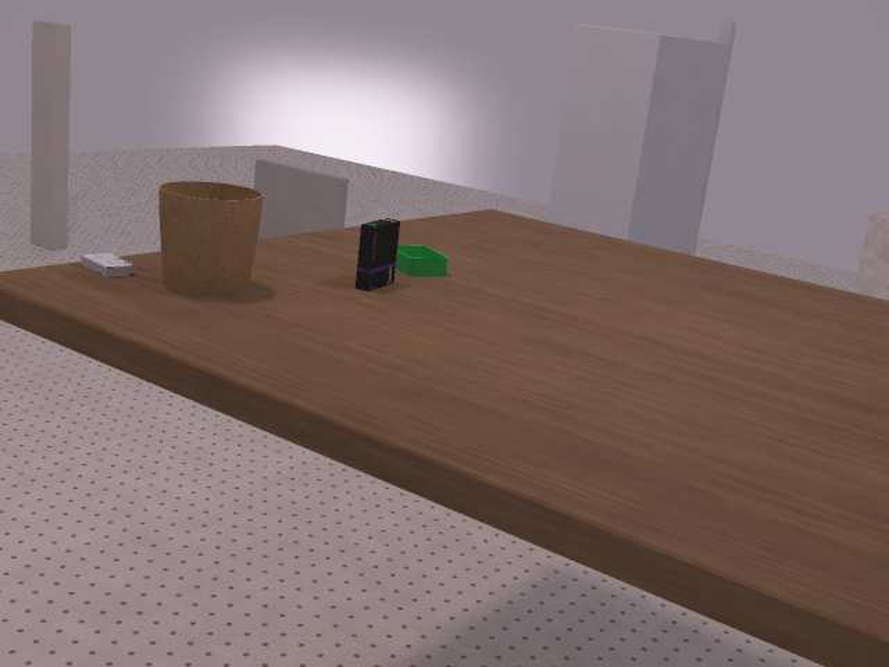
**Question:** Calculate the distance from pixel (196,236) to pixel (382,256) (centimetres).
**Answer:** ~20.2 centimetres

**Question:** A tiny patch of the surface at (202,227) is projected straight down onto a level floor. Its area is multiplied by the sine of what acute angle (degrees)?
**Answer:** ~4 deg

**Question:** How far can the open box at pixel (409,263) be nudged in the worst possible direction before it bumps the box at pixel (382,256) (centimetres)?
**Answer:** ~4.4 centimetres

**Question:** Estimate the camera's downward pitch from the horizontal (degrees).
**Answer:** ~16 deg

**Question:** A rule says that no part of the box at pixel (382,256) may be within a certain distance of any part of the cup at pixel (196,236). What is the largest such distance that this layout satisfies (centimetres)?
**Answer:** ~10.3 centimetres

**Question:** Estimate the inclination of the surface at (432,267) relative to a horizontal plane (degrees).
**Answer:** ~90 deg

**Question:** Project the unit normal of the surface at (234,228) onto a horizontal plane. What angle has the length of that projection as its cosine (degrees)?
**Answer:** ~5 deg

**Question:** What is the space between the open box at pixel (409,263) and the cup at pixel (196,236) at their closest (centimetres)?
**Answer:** ~19.2 centimetres

